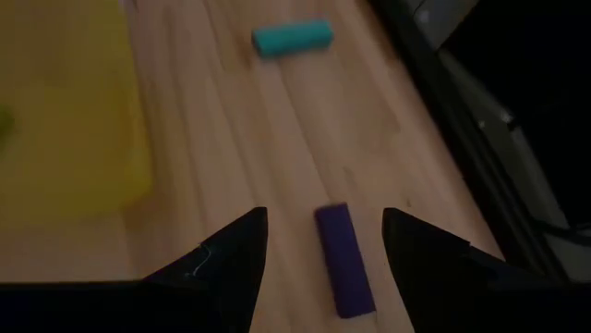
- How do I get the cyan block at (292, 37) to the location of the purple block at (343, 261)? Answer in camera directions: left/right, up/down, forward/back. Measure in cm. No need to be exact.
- Right by 4 centimetres, down by 19 centimetres, back by 7 centimetres.
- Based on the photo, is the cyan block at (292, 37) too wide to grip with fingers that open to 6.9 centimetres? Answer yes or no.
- No.
